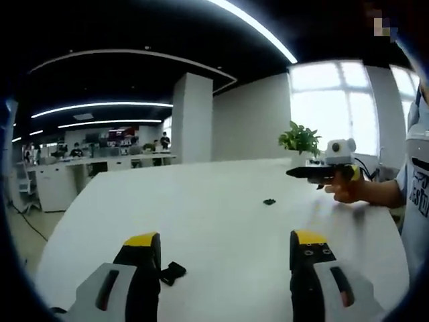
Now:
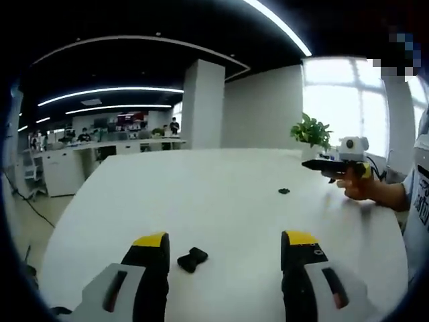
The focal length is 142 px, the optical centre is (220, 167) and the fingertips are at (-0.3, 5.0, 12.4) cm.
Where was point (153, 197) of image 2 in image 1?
[142, 212]
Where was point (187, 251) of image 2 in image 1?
[167, 266]
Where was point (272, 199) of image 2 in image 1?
[258, 211]
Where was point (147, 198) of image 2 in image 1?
[136, 213]
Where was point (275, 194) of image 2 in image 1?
[261, 206]
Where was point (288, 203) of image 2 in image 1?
[274, 214]
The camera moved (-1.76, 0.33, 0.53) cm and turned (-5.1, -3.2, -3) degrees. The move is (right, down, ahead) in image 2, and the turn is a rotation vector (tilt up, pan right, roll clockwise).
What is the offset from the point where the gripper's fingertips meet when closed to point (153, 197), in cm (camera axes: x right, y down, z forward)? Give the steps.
Match in image 1: (142, 212)
Lens distortion: too large to triangulate
Estimated depth: about 25.6 cm
Right of the camera: about -13.2 cm
Down from the camera: about 6.1 cm
From the fingertips = (right, down, depth) - fingertips = (-13.2, 6.1, 25.6) - (-0.3, 5.0, 12.4) = (-12.9, 1.1, 13.2) cm
Between the fingers? no
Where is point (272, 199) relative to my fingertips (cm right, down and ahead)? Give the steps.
Match in image 1: (258, 211)
Lens distortion: small
Corrected for the turn = (258, 211) rotated by (5.1, 3.2, 3) degrees = (264, 200)
Parallax in x = 264 - 272 = -8 px, too small to triangulate
Estimated depth: about 27.8 cm
Right of the camera: about 10.9 cm
Down from the camera: about 6.8 cm
From the fingertips = (right, down, depth) - fingertips = (10.9, 6.8, 27.8) - (-0.3, 5.0, 12.4) = (11.2, 1.8, 15.4) cm
Between the fingers? no
